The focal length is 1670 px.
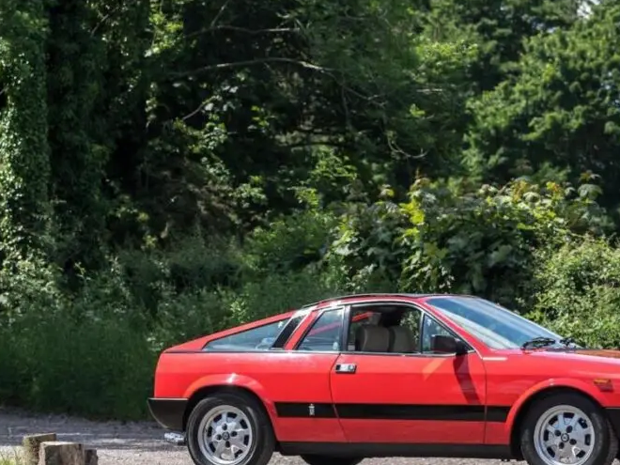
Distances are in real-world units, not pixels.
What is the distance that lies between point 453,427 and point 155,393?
2.74m

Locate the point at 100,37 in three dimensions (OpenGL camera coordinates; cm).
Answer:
(-410, 382, -3241)

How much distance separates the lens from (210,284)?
26.6 m

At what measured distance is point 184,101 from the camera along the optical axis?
126 ft

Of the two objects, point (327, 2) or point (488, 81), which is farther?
point (488, 81)

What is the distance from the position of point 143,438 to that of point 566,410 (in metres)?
7.42

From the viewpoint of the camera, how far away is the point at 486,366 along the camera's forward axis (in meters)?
13.6

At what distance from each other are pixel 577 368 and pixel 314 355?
7.46 feet

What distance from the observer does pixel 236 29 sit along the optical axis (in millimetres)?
38025

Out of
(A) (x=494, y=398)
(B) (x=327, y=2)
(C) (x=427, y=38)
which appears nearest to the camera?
(A) (x=494, y=398)

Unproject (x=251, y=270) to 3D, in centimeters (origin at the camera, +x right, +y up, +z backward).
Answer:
(-89, -57, -2539)

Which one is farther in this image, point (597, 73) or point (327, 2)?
point (597, 73)

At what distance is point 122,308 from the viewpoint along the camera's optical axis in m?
25.5

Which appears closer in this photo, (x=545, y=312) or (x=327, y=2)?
(x=545, y=312)

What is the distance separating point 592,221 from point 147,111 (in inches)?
659

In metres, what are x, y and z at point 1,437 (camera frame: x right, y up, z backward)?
(-3.51, -2.33, -19.01)

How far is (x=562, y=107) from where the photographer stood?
6068cm

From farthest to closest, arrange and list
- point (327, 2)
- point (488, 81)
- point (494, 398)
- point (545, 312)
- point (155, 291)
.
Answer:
point (488, 81)
point (327, 2)
point (155, 291)
point (545, 312)
point (494, 398)

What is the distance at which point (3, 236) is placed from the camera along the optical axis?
29.0m

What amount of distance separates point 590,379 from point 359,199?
503 inches

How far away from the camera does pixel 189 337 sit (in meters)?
23.3

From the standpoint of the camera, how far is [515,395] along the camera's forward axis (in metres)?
13.4

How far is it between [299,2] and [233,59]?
3.01 m
